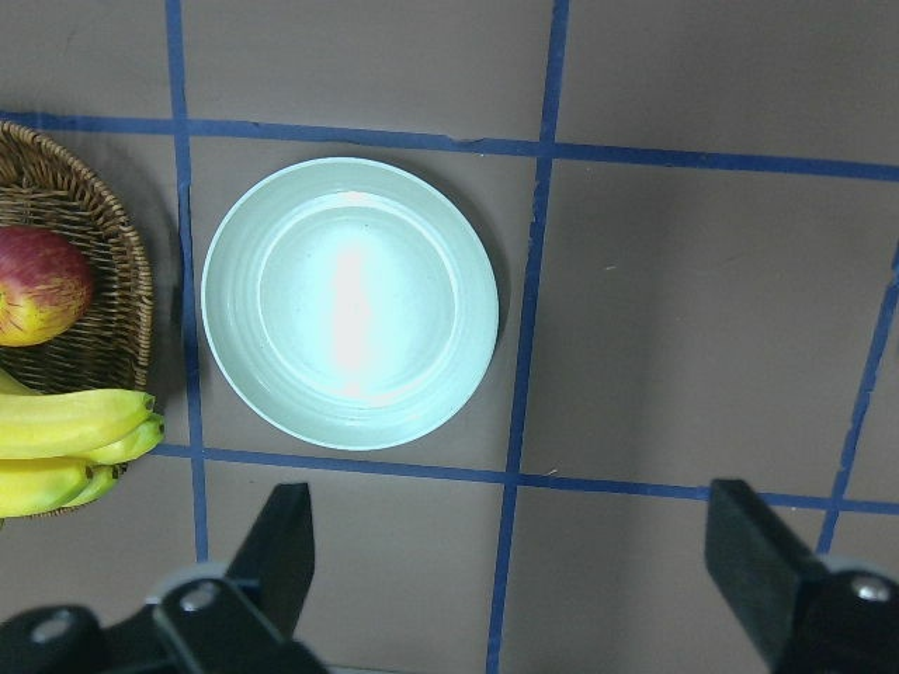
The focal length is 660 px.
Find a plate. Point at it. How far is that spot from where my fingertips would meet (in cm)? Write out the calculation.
Where the fingertips would meet: at (508, 494), depth ≈ 15.9 cm
Plate: at (347, 294), depth ≈ 44.6 cm
Ahead = object depth − fingertip depth = 44.6 − 15.9 = 28.7 cm
Right of the fingertips ≈ -8.8 cm
Down from the fingertips ≈ -6.6 cm
Distance = √(ahead² + right² + down²) = √(28.7² + (-8.8)² + (-6.6)²) = 30.7 cm
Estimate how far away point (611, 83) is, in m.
0.407
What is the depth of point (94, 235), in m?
0.438
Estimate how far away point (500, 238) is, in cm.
43.8
